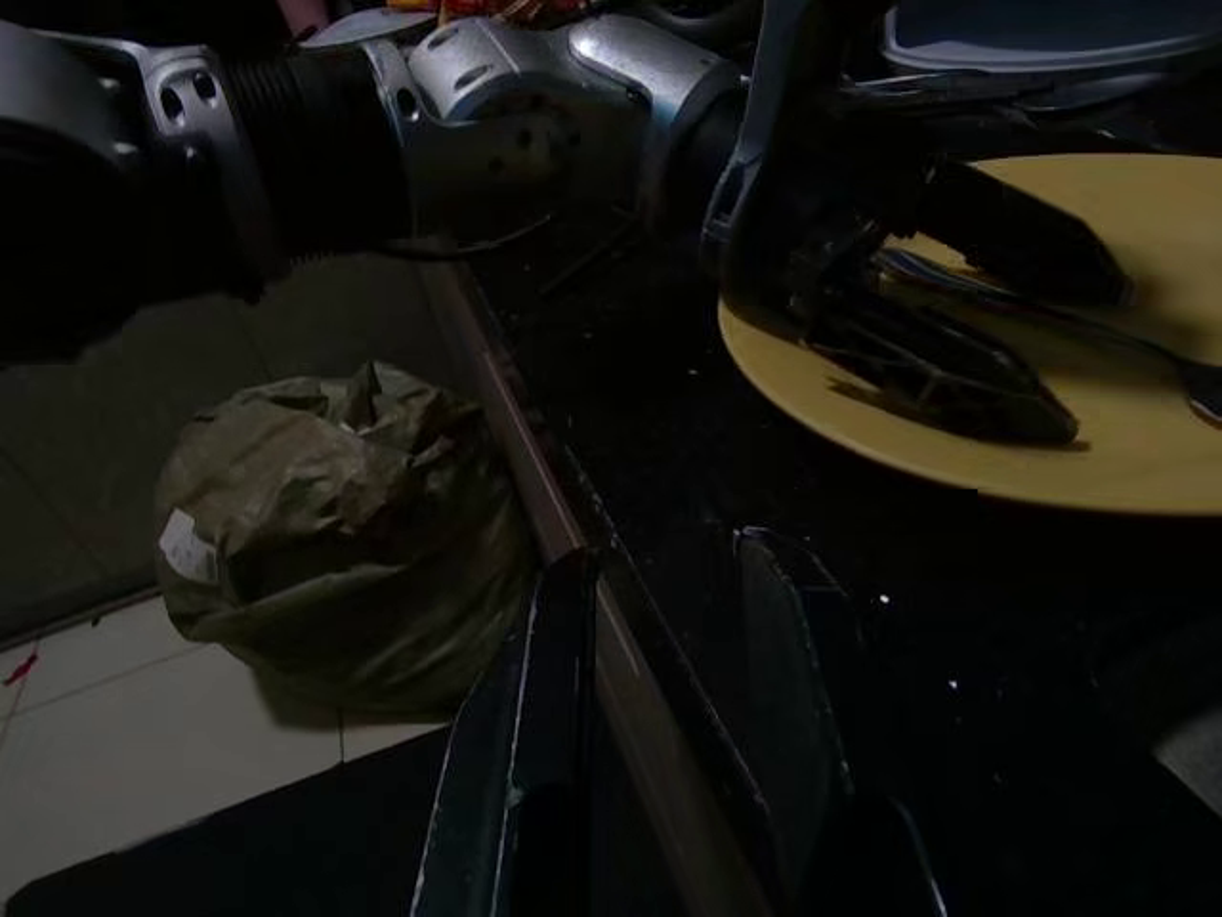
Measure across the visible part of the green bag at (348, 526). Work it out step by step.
Actual size ≈ 46.4 cm
Opposite edges: (279, 682), (415, 379)
Apparent size = sqrt((415 - 279)^2 + (682 - 379)^2) = 332 px
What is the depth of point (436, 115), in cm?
22.9
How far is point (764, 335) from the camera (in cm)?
24.2
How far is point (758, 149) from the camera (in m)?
0.223
